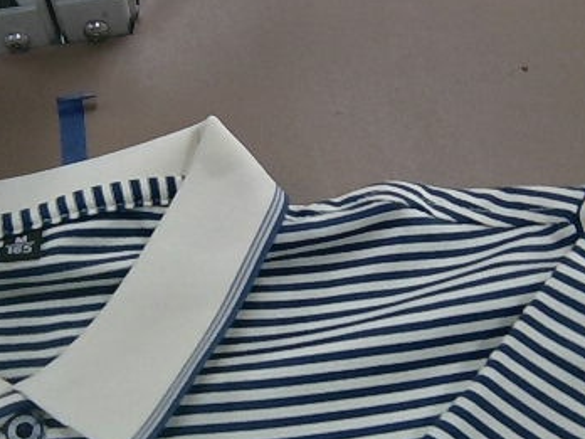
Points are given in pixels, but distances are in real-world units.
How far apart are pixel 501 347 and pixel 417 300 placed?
0.102ft

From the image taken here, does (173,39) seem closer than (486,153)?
No

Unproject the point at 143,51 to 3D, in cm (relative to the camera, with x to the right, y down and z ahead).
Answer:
(-6.3, -7.1, 33.1)

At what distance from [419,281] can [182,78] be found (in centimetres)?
13.2

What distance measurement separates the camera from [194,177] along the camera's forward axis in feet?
0.909

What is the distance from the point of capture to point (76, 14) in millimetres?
315

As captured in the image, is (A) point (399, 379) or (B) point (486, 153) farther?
(B) point (486, 153)

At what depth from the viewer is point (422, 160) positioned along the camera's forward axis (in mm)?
303

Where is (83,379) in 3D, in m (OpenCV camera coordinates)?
(-0.066, 0.051, 0.242)

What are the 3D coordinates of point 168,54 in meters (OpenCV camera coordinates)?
(-0.053, -0.070, 0.331)

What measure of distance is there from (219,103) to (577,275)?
152 millimetres

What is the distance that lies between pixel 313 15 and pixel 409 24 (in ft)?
0.137

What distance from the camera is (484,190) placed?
29.0cm

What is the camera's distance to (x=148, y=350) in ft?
0.805

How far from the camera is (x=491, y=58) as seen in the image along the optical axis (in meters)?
0.331

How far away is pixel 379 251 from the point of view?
0.274 m

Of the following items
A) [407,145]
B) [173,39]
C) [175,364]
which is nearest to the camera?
[175,364]

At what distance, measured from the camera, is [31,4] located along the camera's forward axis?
30.8 centimetres

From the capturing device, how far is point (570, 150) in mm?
305

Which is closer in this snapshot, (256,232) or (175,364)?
(175,364)

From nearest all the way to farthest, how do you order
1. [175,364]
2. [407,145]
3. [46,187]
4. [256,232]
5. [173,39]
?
[175,364] < [256,232] < [46,187] < [407,145] < [173,39]

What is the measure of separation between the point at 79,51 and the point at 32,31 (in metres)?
0.021
